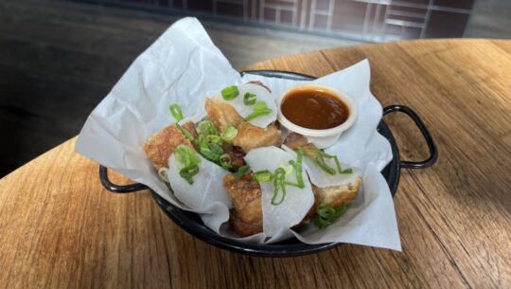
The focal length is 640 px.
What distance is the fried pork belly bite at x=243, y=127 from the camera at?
21.9 inches from the camera.
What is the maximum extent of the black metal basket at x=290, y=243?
9.5 inches.
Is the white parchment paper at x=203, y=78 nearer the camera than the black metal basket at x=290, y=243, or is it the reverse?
Should be the black metal basket.
